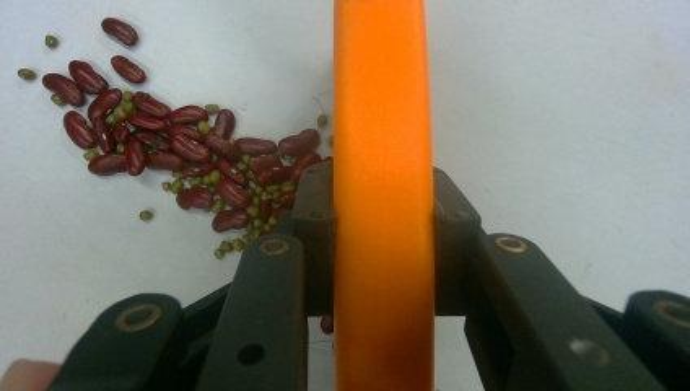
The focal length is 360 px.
1. Is the point at 127,90 nearer to the point the photo was taken from than the point at 368,136?
no
2. Ranking the point at 641,20 and the point at 459,339 by distance from the camera, which comes out farther?
the point at 641,20
3. Check if the point at 376,126 is closer to camera than the point at 148,21.
yes
